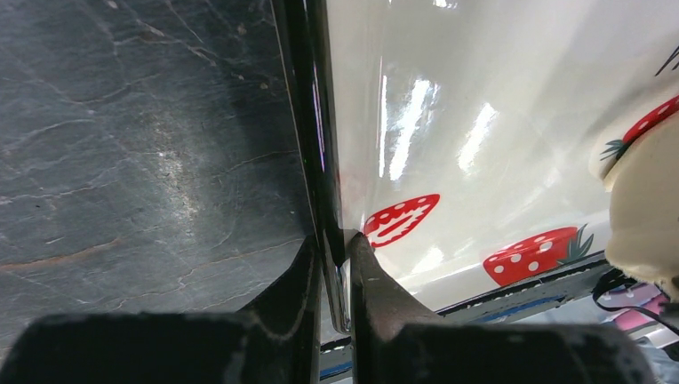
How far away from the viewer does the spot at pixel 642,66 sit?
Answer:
0.125 meters.
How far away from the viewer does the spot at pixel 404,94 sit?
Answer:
0.102 meters.
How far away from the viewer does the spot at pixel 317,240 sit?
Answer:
0.134 meters.
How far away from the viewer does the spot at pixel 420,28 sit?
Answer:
0.087 meters.
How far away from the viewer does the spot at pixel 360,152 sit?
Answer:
0.115 meters.
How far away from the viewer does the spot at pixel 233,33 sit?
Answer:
0.077 meters.
